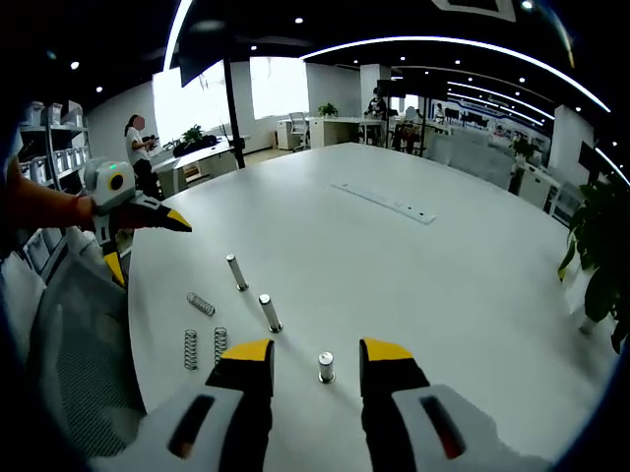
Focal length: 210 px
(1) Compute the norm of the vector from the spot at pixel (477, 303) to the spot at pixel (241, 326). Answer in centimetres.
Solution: 33 cm
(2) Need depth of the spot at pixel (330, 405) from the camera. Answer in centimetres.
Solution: 16 cm
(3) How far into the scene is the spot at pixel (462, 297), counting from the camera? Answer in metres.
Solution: 0.24 m
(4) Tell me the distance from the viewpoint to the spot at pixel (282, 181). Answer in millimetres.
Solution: 631 mm
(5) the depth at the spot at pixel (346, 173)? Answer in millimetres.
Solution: 659 mm
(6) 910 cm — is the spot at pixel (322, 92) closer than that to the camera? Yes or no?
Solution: Yes
